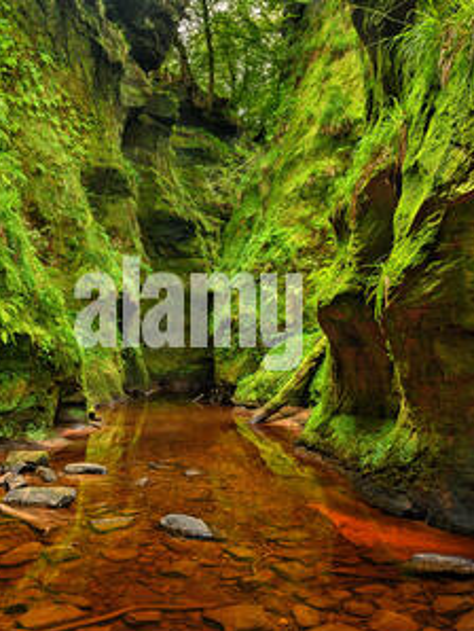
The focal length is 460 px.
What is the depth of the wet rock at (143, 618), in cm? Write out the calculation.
Edges: (126, 622), (162, 615)
Real size ≈ 17.5 cm
Size in the image = √((162 − 126)² + (622 − 615)²) = 37 px
Distance from the camera = focal length × real size ÷ size in the image = 460 × 17.5 ÷ 37 = 217.6 cm
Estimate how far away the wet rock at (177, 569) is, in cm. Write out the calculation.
Edges: (161, 566), (199, 570)
Real size ≈ 22.4 cm
Size in the image = √((199 − 161)² + (570 − 566)²) = 38 px
Distance from the camera = focal length × real size ÷ size in the image = 460 × 22.4 ÷ 38 = 271.2 cm
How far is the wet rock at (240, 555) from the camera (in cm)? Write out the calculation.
Edges: (224, 550), (256, 558)
Real size ≈ 21.7 cm
Size in the image = √((256 − 224)² + (558 − 550)²) = 33 px
Distance from the camera = focal length × real size ÷ size in the image = 460 × 21.7 ÷ 33 = 302.5 cm
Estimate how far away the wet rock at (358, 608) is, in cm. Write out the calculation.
Edges: (341, 604), (374, 612)
Real size ≈ 17.1 cm
Size in the image = √((374 − 341)² + (612 − 604)²) = 34 px
Distance from the camera = focal length × real size ÷ size in the image = 460 × 17.1 ÷ 34 = 231.4 cm
